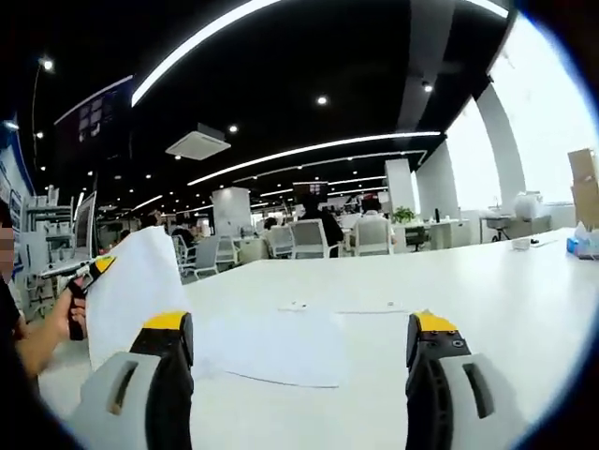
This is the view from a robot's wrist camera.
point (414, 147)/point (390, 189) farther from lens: point (390, 189)
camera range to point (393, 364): 0.6 ft
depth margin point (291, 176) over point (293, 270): 14.9 ft
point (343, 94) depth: 8.1 ft
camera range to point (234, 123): 9.9 ft
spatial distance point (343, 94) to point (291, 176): 10.2 ft
